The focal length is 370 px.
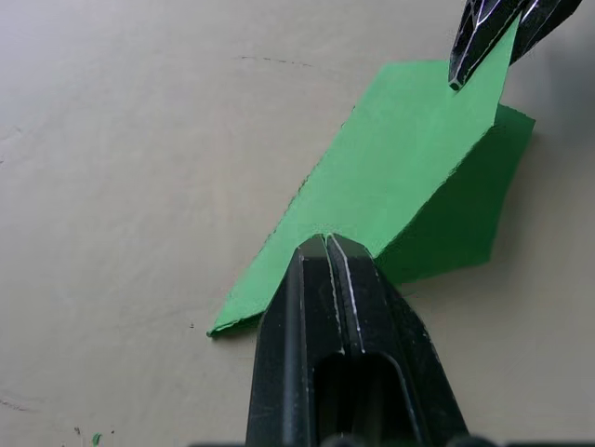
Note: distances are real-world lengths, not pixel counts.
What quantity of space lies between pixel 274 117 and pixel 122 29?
0.297 feet

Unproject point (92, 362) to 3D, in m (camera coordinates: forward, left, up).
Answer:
(0.100, 0.057, -0.039)

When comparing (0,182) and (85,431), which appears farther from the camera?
(0,182)

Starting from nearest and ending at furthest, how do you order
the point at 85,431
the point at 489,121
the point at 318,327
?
the point at 318,327 < the point at 85,431 < the point at 489,121

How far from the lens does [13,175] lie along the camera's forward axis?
0.421ft

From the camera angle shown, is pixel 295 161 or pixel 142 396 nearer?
pixel 142 396

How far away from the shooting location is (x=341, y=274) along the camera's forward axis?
0.072 m

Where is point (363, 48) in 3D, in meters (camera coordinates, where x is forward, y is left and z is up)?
(0.179, -0.032, 0.085)

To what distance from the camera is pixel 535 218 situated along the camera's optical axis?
0.134m

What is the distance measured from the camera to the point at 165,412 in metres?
0.096

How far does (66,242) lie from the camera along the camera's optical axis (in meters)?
0.118

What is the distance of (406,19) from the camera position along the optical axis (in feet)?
0.634

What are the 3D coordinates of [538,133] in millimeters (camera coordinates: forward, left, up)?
(154, -103, 38)

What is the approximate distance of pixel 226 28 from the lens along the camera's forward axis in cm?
17.9

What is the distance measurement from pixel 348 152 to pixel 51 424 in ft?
0.413

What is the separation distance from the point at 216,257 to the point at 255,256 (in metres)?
0.013

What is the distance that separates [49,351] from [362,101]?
146 mm

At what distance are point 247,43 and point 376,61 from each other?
6.3 centimetres

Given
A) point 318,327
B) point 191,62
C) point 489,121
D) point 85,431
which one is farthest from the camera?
point 191,62

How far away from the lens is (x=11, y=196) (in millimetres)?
124

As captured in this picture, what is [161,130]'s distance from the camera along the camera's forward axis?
145mm

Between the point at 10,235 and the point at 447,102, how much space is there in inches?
6.31

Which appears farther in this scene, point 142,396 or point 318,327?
point 142,396
